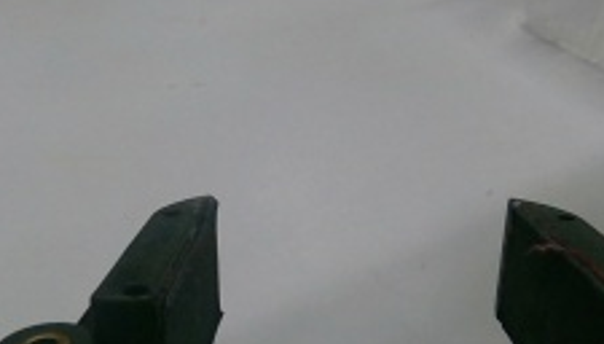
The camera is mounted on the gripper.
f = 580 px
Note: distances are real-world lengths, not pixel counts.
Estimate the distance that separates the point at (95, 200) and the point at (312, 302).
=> 0.100 m
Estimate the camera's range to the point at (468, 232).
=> 0.230 m
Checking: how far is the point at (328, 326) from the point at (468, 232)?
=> 0.073 m
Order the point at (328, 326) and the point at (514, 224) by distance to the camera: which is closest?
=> The point at (514, 224)
